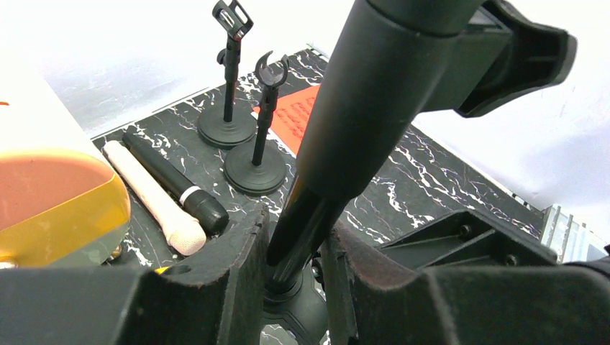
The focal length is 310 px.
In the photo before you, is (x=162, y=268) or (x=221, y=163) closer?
(x=162, y=268)

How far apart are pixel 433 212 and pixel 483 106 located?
566 millimetres

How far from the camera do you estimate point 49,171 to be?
24.4cm

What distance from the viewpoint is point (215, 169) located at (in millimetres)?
543

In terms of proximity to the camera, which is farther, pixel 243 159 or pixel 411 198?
pixel 411 198

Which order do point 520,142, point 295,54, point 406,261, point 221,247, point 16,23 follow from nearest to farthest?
point 221,247 → point 406,261 → point 16,23 → point 520,142 → point 295,54

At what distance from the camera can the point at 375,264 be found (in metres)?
0.079

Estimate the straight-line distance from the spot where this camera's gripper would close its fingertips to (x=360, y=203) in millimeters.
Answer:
443

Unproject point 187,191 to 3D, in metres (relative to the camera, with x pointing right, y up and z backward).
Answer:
(-0.167, -0.024, -0.462)

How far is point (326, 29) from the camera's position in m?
0.843

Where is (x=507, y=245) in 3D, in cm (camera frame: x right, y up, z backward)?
(10.7, -3.6, -15.8)

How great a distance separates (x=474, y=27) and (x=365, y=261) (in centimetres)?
6.1

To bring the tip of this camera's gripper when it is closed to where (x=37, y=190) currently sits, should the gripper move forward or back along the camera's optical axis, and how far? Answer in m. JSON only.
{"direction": "forward", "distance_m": 0.097}

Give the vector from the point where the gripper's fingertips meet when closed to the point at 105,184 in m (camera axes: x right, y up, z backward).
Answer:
(-0.182, 0.009, -0.144)

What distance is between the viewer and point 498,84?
86 millimetres

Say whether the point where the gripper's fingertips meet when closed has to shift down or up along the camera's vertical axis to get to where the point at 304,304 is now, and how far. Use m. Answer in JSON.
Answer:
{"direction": "down", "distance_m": 0.048}

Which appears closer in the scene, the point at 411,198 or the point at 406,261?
the point at 406,261

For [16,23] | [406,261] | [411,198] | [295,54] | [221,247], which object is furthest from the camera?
[295,54]

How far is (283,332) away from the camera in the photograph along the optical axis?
1.362 ft

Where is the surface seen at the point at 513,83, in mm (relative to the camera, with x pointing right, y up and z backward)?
(59, 25, -85)

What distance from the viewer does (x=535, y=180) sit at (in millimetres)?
700

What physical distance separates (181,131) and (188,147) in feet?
0.139

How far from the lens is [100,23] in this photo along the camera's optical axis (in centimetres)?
43.9

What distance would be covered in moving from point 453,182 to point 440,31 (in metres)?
0.687

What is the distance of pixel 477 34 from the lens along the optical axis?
6.9 cm

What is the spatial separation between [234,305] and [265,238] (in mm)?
55

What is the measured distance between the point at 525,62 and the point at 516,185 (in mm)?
780
